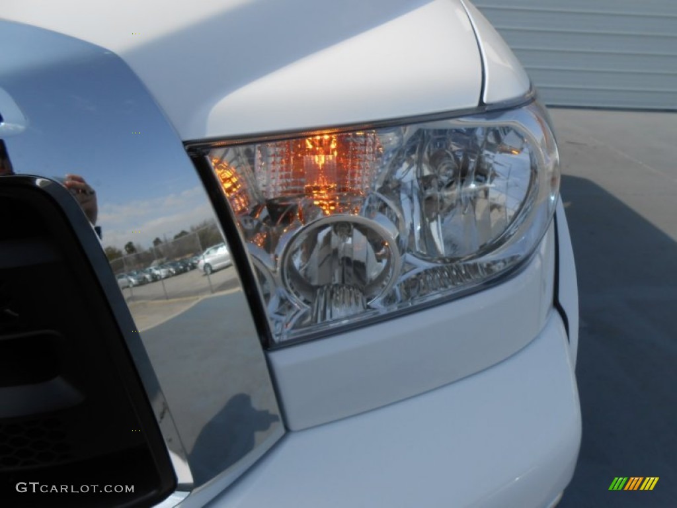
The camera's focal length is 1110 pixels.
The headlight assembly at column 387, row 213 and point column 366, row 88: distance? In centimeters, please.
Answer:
Measured in 3D, the distance from the headlight assembly at column 387, row 213 to point column 366, row 88 is 16.2 centimeters.
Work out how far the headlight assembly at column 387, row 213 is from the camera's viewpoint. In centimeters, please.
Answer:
In camera coordinates, the headlight assembly at column 387, row 213 has a depth of 139.7 centimeters.
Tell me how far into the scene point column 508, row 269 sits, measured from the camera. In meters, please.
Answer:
The range from the camera to point column 508, row 269 is 1.461 meters.
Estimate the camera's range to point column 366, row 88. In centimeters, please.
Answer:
The depth of point column 366, row 88 is 133.6 centimeters.
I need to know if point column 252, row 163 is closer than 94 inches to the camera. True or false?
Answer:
True.
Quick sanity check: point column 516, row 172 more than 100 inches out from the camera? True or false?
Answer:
False.
